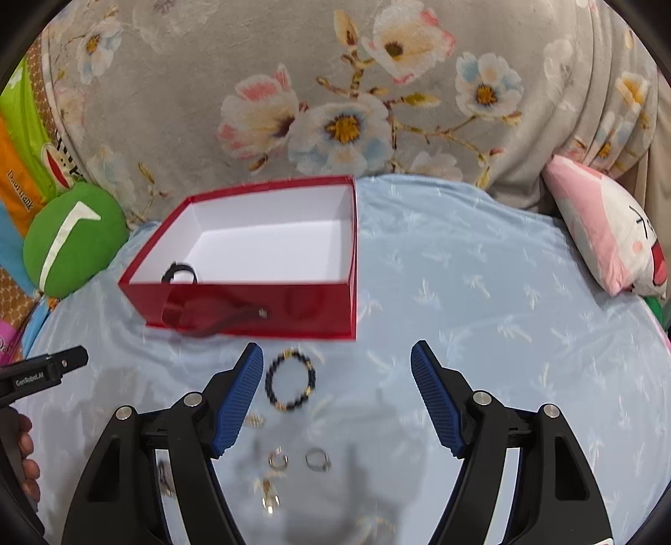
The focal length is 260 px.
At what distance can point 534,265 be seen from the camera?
1.213ft

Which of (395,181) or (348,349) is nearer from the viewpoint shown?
(348,349)

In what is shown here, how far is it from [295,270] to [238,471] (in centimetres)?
28.2

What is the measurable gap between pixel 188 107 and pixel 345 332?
509 mm

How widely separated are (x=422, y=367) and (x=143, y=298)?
13.64 inches

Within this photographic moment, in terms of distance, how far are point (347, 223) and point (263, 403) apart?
0.329 meters

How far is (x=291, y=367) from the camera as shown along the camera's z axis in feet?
0.895

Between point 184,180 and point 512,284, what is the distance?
27.46 inches

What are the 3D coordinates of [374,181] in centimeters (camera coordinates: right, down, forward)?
(8.2, -22.1, 53.8)

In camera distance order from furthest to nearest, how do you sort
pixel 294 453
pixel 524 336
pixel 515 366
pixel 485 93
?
pixel 485 93, pixel 524 336, pixel 515 366, pixel 294 453

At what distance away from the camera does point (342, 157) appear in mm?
503

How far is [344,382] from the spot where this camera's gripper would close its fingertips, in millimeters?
144

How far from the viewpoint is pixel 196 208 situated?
450mm

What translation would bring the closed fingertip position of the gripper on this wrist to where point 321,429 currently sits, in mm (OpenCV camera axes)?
(-16, 103, 88)

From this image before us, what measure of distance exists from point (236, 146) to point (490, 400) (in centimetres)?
56.7

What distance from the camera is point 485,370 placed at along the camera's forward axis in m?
0.245

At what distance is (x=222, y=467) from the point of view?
184 mm

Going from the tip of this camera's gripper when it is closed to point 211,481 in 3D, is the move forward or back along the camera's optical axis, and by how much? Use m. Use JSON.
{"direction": "back", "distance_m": 0.086}

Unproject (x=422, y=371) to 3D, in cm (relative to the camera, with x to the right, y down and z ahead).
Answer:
(3.5, 3.6, 9.8)

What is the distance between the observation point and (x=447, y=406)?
72 mm

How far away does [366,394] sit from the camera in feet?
0.799

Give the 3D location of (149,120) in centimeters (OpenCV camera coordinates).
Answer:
(-39.9, -34.3, 36.2)

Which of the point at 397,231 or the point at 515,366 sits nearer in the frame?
the point at 515,366

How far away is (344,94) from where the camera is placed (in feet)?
1.283

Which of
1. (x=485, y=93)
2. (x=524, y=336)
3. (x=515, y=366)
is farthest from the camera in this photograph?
(x=485, y=93)

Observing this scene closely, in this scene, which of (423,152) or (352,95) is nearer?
(352,95)

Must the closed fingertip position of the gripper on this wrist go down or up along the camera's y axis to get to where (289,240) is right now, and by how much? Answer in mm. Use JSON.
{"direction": "up", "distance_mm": 107}
